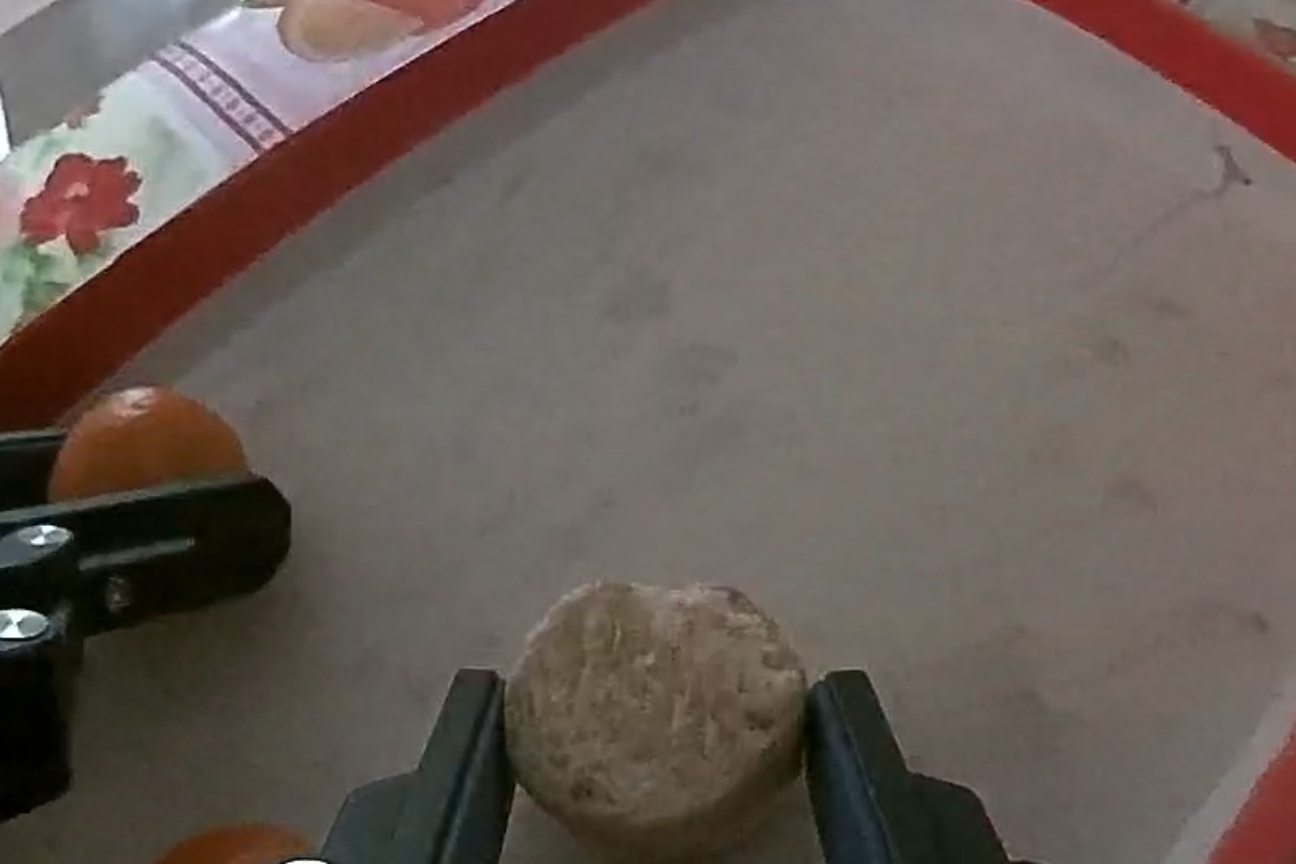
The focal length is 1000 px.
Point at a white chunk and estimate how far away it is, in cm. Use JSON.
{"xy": [652, 710], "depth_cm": 10.9}
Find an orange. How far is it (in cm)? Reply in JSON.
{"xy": [135, 438], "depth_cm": 14.2}
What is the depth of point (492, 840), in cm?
9.8
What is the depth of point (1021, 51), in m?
0.213
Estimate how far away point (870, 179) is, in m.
0.198
